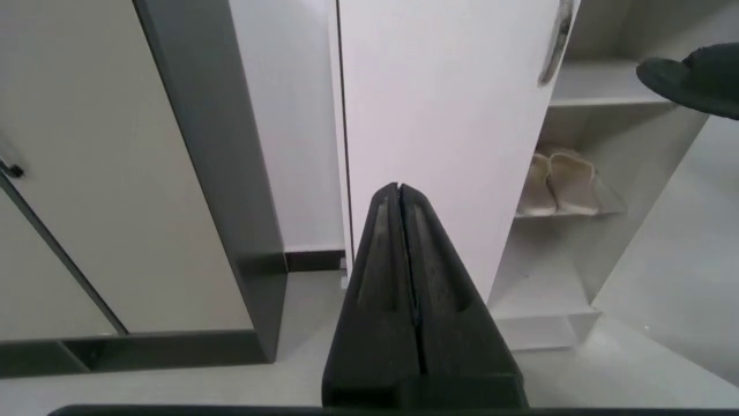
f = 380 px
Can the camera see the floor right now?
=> yes
